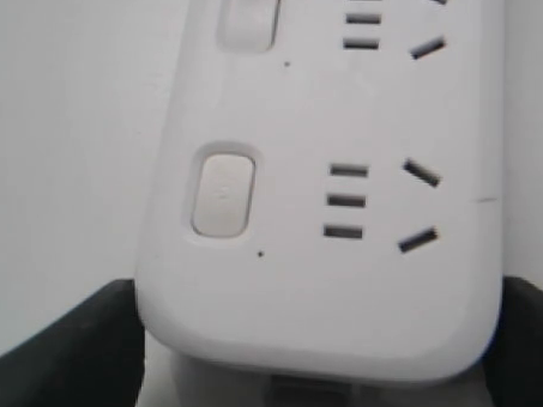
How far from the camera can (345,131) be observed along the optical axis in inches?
4.67

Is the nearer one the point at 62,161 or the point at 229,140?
the point at 229,140

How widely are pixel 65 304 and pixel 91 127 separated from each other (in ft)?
0.156

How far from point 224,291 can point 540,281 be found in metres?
0.073

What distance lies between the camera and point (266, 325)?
0.358ft

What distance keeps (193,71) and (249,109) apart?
0.66 inches

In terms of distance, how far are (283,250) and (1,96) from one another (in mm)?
105

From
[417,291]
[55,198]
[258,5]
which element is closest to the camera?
[417,291]

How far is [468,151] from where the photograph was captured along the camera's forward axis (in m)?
0.113

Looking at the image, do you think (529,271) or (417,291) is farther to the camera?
(529,271)

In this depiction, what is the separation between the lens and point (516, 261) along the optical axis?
135 mm

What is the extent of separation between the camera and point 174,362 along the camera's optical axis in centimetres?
14.0

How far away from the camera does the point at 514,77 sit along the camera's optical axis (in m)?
0.150

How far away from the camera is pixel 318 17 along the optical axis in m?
0.129

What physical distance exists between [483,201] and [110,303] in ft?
0.234

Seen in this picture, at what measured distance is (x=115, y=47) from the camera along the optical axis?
171mm

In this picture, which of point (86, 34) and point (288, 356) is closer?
point (288, 356)

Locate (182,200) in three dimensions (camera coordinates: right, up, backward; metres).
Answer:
(-0.018, 0.001, -0.120)

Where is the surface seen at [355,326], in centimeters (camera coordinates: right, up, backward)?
(1.5, -2.2, -10.6)

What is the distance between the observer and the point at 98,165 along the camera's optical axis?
16.0 centimetres

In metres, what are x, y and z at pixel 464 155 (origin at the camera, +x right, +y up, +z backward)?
(0.038, 0.009, -0.113)

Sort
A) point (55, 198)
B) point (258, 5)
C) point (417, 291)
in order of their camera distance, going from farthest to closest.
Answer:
point (55, 198) → point (258, 5) → point (417, 291)

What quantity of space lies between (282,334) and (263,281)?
0.034ft
